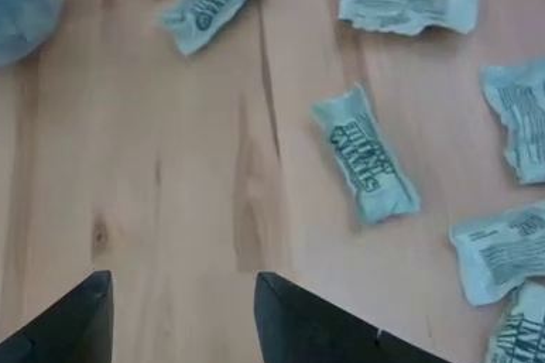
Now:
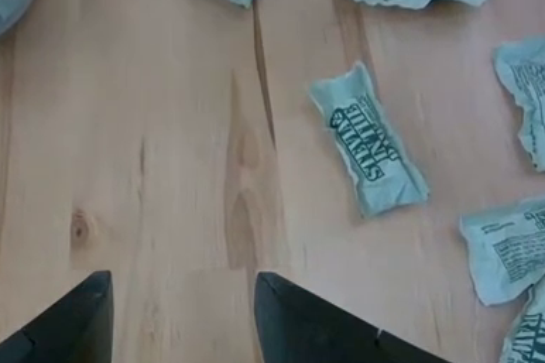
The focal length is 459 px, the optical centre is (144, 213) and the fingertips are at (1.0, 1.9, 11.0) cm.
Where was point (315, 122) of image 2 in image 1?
[317, 138]
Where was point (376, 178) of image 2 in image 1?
[372, 190]
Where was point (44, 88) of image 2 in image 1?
[67, 105]
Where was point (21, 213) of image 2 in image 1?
[46, 220]
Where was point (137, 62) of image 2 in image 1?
[153, 83]
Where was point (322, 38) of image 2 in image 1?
[323, 61]
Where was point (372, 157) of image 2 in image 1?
[369, 171]
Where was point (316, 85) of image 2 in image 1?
[318, 104]
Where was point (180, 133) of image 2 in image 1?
[192, 147]
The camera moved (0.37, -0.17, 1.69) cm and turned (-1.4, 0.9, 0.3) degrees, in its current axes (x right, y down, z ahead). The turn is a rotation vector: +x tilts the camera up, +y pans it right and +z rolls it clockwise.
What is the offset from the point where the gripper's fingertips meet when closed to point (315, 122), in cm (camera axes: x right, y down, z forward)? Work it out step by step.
Match in image 1: (317, 138)
Lens distortion: small
Without the rotation = (317, 138) rotated by (1.4, -0.9, -0.3) degrees = (309, 126)
Disparity in x = 309 - 315 = -6 px, too small to triangulate
Estimated depth ≈ 18.7 cm
Right of the camera = (x - centre x) × depth / focal length = (315 - 144) × 18.7 / 459 = 7.0 cm
Down from the camera = (y - centre y) × depth / focal length = (122 - 213) × 18.7 / 459 = -3.7 cm
From the fingertips = (right, down, depth) - fingertips = (7.0, -3.7, 18.7) - (1.0, 1.9, 11.0) = (6.0, -5.6, 7.7) cm
If I closed now, would that point be between the fingertips? no
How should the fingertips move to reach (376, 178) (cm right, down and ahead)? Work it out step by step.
Match in image 1: (372, 190)
Lens distortion: small, but the shift is too small to rely on once the turn is undone
Estimated depth ≈ 16.7 cm
Right of the camera = (x - centre x) × depth / focal length = (376 - 144) × 16.7 / 459 = 8.4 cm
Down from the camera = (y - centre y) × depth / focal length = (178 - 213) × 16.7 / 459 = -1.3 cm
From the fingertips = (right, down, depth) - fingertips = (8.4, -1.3, 16.7) - (1.0, 1.9, 11.0) = (7.4, -3.2, 5.7) cm
If I closed now, would that point be between the fingertips? no
